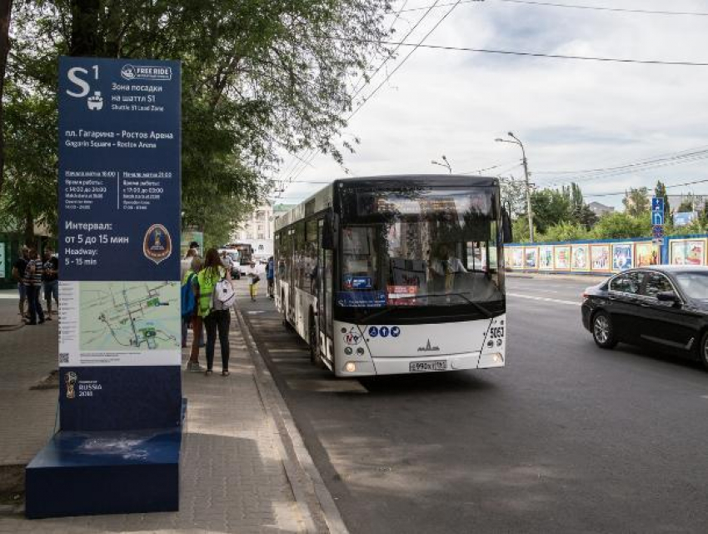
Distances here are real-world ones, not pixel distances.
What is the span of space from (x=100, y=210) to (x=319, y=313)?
5.50 m

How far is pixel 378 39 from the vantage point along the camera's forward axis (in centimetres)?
1409

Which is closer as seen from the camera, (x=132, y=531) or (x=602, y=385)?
(x=132, y=531)

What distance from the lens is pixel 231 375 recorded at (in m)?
10.3

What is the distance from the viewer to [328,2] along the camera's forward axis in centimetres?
1152

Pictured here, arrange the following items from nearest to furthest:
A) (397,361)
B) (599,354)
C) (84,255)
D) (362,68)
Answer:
(84,255), (397,361), (599,354), (362,68)

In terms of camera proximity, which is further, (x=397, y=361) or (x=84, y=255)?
(x=397, y=361)

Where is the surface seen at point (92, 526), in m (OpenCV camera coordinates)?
(-1.64, 1.63, 4.34)

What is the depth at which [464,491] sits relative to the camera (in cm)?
534

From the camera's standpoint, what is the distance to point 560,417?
7641 mm

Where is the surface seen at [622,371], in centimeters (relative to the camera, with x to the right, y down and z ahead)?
(400, 156, 1029)

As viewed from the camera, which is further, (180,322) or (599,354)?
(599,354)

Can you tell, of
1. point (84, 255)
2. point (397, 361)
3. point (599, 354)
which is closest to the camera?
point (84, 255)

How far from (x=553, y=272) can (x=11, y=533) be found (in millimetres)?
51248

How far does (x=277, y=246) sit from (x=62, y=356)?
45.9 feet

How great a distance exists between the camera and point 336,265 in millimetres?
9102

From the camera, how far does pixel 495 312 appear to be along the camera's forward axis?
9.30m

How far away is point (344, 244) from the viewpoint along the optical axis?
9.09 m

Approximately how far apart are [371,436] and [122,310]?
9.92 ft

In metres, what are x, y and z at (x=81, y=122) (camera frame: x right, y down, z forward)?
(-2.07, -1.10, 5.23)

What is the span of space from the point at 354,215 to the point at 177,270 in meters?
4.00

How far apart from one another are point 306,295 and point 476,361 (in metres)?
3.87

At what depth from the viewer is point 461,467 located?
5953 millimetres
